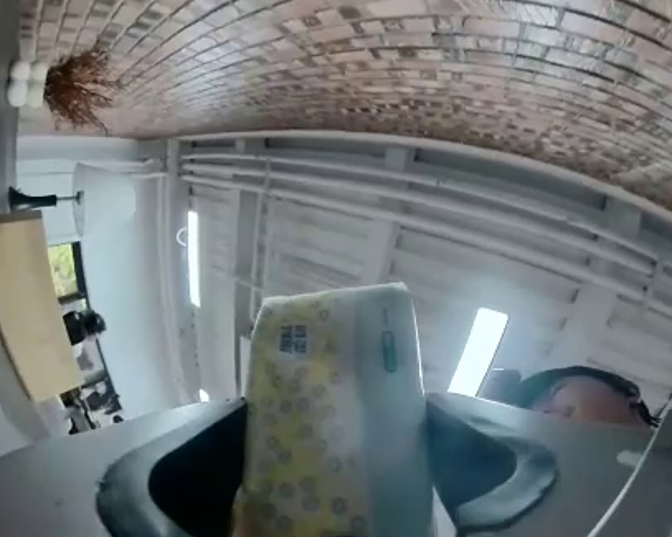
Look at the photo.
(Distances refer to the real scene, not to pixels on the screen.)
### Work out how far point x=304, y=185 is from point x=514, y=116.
5.5 ft.

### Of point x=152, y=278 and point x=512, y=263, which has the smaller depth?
Point x=512, y=263.

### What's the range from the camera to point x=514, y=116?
2.1 ft.

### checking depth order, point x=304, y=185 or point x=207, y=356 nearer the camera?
Point x=304, y=185.

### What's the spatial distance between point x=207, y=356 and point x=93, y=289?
6.8 ft.

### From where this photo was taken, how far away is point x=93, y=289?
8.9 ft.

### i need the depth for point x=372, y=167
5.1 ft.

